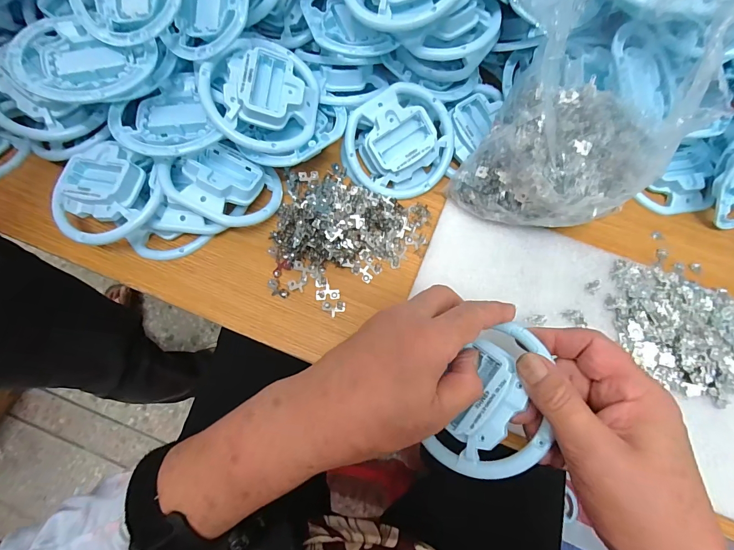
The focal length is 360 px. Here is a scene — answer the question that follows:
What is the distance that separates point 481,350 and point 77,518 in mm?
261

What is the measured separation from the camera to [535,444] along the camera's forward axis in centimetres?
21.7

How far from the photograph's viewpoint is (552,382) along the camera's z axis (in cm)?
20.7

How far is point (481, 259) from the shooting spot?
1.108ft

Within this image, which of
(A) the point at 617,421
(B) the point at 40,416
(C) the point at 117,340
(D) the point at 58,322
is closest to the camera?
(A) the point at 617,421

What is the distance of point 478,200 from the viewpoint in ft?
1.072

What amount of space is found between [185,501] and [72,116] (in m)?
0.353

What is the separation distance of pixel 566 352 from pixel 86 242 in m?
0.382

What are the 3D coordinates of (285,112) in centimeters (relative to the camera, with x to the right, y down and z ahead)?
(-6.9, -13.9, 30.8)

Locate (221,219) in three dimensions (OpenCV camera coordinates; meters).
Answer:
(-0.126, -0.048, 0.312)

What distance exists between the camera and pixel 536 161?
0.895 feet

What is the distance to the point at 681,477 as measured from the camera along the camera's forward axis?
0.571 feet

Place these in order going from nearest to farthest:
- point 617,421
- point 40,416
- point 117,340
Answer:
point 617,421 → point 117,340 → point 40,416

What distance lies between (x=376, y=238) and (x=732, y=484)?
1.162 ft

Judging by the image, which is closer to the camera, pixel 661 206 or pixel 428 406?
pixel 428 406

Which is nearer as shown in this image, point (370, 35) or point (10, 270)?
point (370, 35)

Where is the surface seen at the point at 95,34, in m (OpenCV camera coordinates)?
(-0.229, -0.203, 0.304)

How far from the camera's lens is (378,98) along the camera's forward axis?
0.338 metres

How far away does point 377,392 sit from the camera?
192 millimetres

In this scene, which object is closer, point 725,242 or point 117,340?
point 725,242

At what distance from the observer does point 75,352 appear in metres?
0.536

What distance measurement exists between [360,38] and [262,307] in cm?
26.4

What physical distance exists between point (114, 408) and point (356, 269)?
1071 mm
